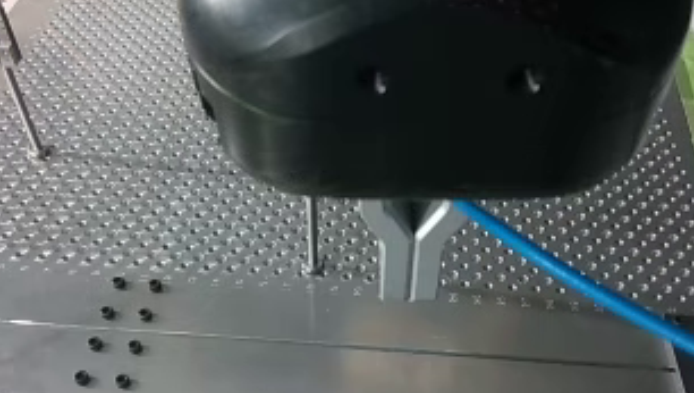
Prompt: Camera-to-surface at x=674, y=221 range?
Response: around 64.0 cm

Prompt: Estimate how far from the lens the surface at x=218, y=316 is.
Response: around 55.2 cm

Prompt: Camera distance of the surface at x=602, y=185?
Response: around 67.6 cm

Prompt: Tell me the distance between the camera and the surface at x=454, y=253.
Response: around 60.8 cm

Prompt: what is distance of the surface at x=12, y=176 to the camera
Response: around 66.1 cm

